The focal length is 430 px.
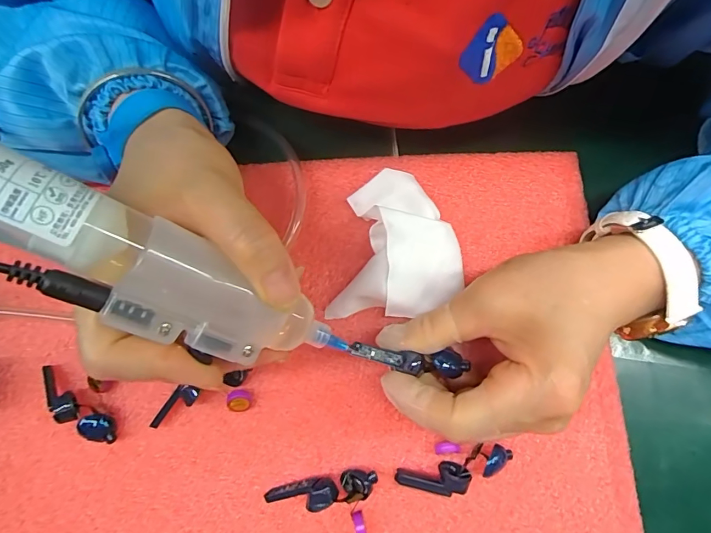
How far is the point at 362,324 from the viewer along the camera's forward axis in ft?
0.769

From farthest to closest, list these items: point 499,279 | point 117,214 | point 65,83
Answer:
point 65,83 > point 499,279 > point 117,214

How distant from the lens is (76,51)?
20.7 centimetres

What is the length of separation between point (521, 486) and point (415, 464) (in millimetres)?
53

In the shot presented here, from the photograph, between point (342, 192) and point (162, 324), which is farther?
point (342, 192)

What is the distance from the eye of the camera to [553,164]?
254mm

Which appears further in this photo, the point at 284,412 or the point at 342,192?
the point at 342,192

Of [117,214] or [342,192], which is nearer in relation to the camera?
[117,214]

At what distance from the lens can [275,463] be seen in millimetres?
217

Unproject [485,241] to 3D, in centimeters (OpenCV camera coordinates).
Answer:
(7.4, -1.4, 24.2)

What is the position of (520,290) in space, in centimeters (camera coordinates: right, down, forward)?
(6.9, 1.0, 17.6)

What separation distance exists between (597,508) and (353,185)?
0.210 metres

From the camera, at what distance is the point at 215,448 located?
219 millimetres

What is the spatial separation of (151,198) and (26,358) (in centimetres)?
14.2

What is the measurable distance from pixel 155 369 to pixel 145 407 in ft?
0.303

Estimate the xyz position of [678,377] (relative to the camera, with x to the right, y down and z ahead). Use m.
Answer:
(0.179, 0.062, 0.232)

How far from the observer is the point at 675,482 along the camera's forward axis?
216 mm

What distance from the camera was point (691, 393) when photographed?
230 mm

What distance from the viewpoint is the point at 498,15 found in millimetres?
165

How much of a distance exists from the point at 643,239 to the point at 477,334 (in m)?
0.088

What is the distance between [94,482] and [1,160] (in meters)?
0.170

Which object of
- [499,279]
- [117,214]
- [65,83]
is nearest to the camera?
[117,214]

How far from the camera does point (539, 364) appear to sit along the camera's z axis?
15.8cm
